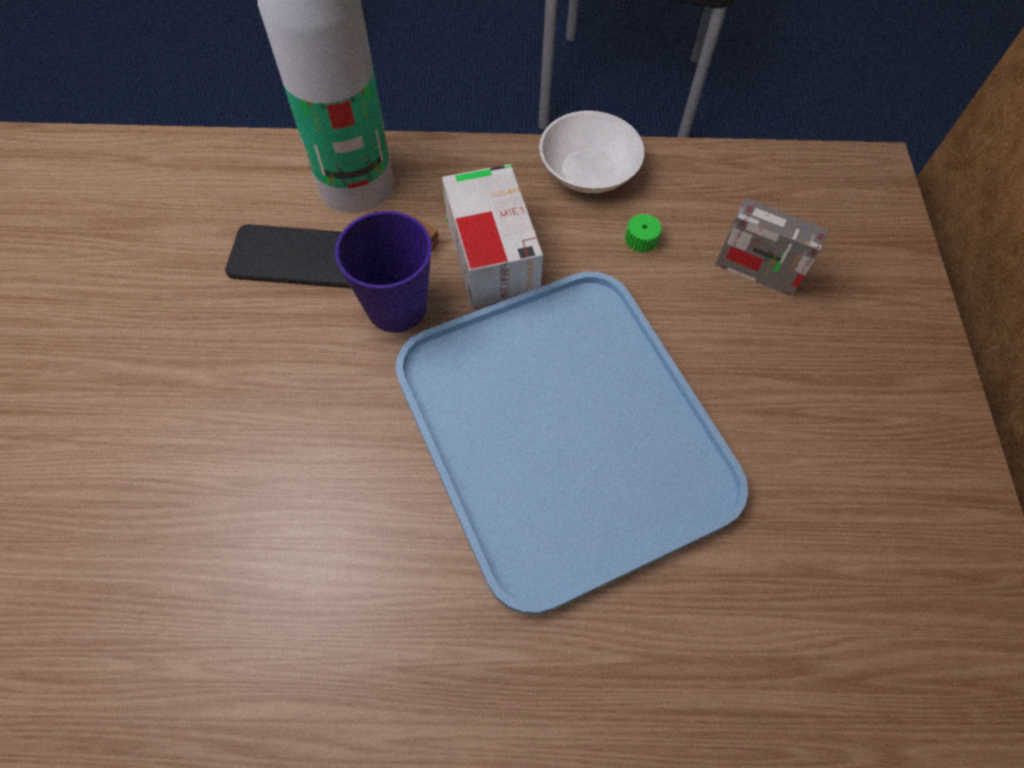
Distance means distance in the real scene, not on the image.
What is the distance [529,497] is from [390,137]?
482 millimetres

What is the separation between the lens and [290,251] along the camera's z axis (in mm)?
786

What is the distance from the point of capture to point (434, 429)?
69.7 cm

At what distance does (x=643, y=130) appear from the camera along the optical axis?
6.629 feet

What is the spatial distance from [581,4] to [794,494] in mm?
2050

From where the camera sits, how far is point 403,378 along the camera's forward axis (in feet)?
2.329

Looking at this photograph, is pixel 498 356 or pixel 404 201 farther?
pixel 404 201

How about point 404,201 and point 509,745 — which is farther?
point 404,201

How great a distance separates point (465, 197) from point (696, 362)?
11.44 inches

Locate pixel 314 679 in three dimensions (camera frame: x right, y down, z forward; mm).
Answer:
(-162, 243, 596)

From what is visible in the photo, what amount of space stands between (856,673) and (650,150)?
1.966 ft

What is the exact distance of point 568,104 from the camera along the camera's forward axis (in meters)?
2.064

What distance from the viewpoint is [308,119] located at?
0.707 meters

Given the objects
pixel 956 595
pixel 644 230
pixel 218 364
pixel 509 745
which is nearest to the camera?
pixel 509 745

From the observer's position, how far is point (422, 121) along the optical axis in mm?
2025

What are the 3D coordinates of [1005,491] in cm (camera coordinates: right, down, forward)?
(46.2, 10.1, 67.9)

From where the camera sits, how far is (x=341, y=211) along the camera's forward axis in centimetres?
82.2
